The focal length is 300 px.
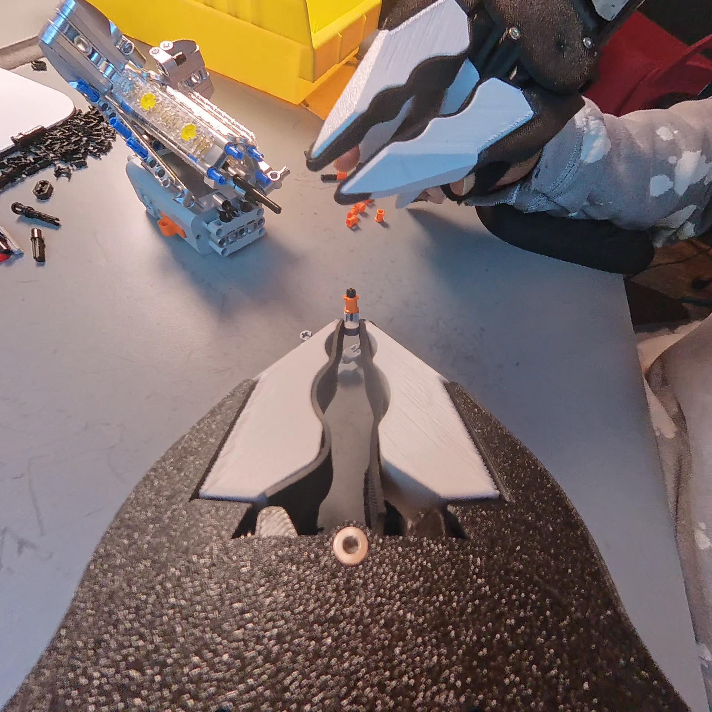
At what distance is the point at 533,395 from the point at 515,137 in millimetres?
153

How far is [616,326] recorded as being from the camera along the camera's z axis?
25.5cm

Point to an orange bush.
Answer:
[351, 302]

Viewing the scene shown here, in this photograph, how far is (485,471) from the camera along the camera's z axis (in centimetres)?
6.9

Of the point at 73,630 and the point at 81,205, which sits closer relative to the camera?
the point at 73,630

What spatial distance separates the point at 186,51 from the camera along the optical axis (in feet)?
0.620

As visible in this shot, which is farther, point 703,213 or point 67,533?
point 703,213

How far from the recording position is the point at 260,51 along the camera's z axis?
0.283 metres

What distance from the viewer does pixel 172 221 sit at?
0.194m

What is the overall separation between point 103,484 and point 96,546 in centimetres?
2.6

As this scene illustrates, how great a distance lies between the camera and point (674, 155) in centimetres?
24.1

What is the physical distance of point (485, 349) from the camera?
21.6 centimetres

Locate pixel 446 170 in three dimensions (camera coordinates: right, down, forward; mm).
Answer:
(40, -82, 132)

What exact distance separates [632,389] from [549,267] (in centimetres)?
12.1

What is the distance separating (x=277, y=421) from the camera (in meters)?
0.082

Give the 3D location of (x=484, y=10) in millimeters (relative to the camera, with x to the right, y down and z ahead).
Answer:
(60, -163, 141)

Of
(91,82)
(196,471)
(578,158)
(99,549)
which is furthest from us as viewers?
(578,158)

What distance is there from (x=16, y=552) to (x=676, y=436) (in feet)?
1.168
